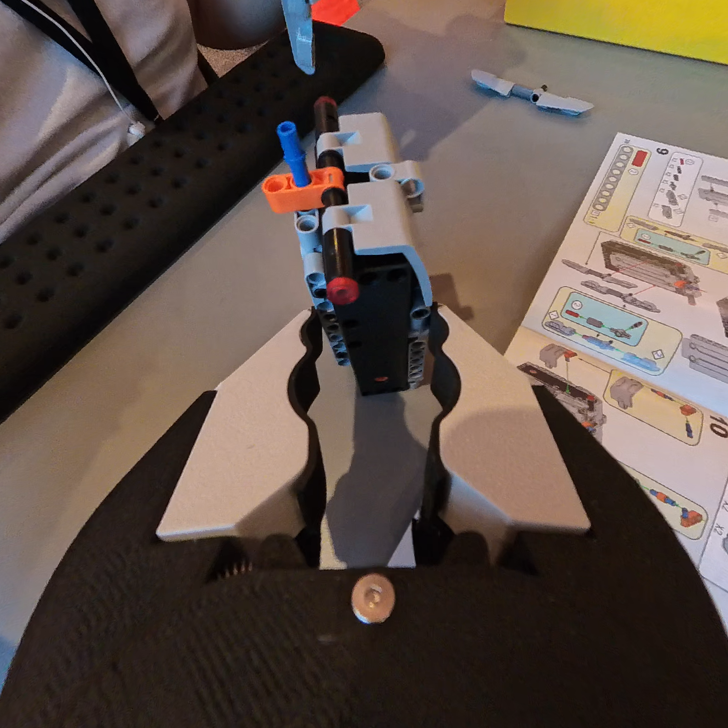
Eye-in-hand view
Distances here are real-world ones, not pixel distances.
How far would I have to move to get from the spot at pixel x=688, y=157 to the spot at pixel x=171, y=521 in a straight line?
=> 34.1 centimeters
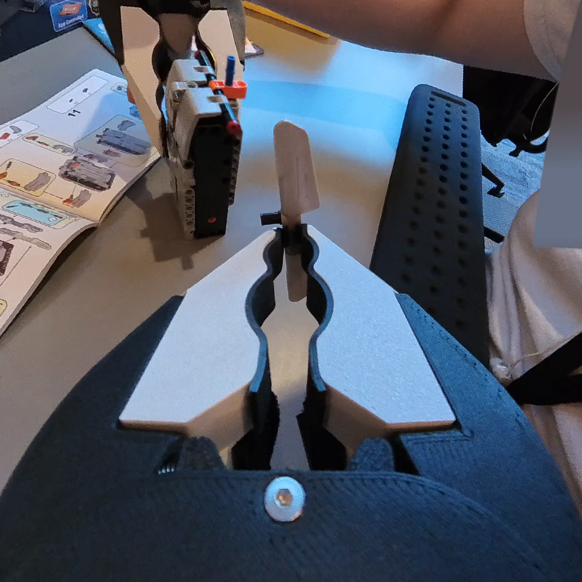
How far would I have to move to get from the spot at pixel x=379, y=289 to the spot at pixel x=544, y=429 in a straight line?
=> 20.1 centimeters
